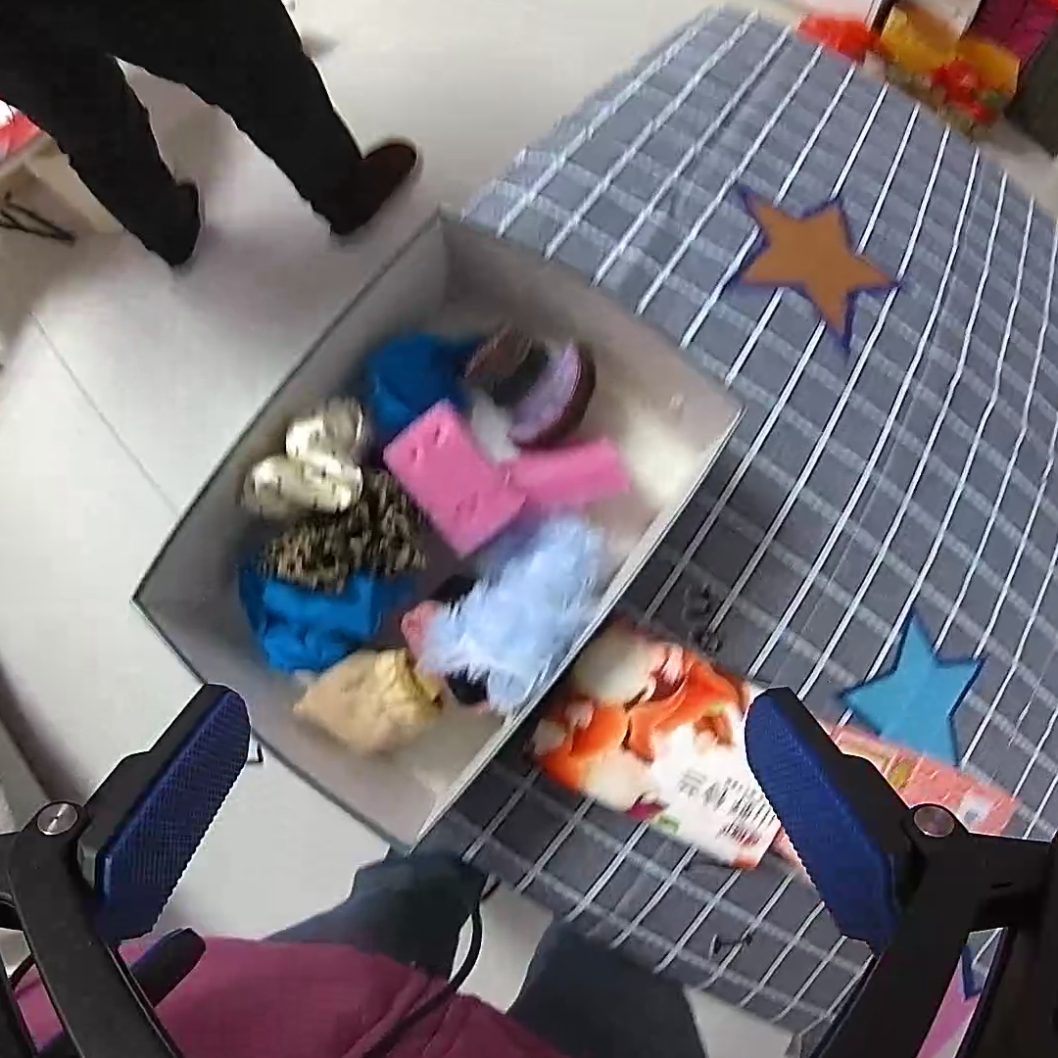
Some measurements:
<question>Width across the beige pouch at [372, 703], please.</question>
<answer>I'd put it at 60 millimetres.</answer>
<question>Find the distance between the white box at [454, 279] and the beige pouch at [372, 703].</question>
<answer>Straight line: 267 millimetres.</answer>
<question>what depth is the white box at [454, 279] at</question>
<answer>The depth is 376 millimetres.</answer>
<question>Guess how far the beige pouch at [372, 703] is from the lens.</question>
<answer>Roughly 311 millimetres.</answer>
